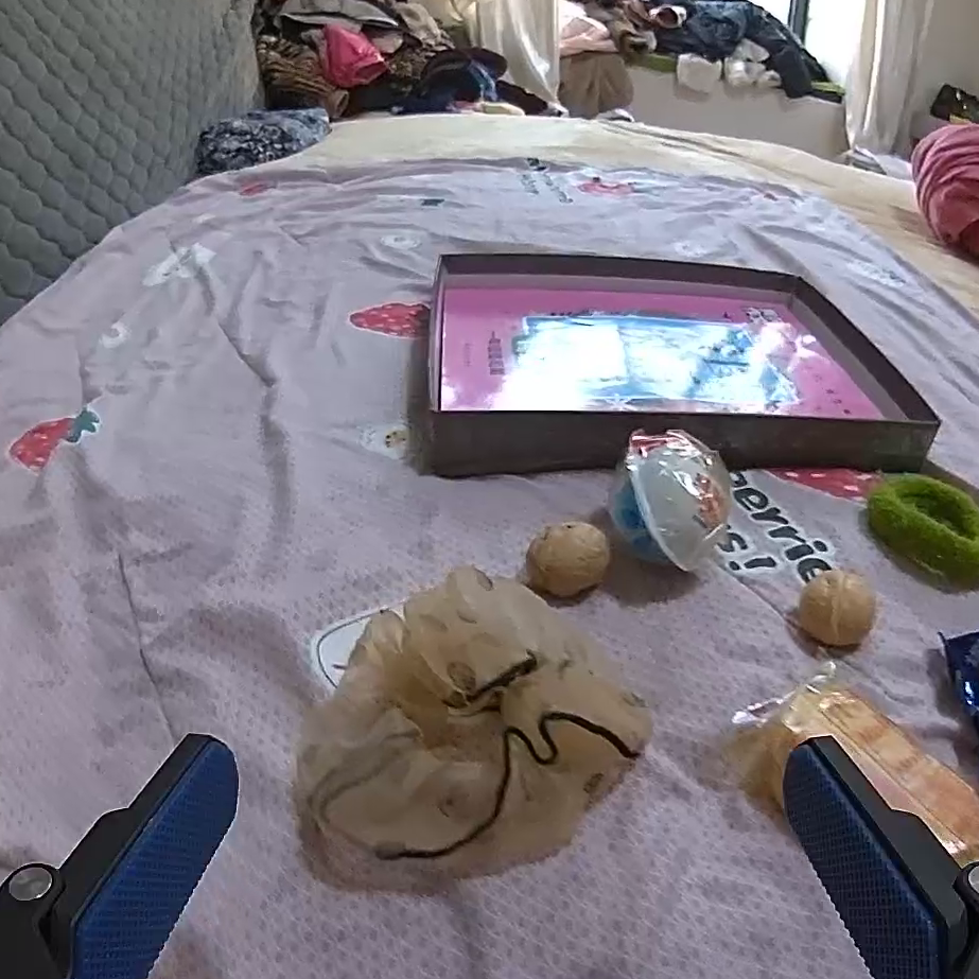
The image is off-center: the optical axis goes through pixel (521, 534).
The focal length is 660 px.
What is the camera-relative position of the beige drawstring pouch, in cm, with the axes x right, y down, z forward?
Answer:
(-1.3, 5.5, 16.8)
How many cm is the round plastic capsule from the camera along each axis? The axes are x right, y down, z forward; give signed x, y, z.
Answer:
(6.0, -2.1, 25.1)
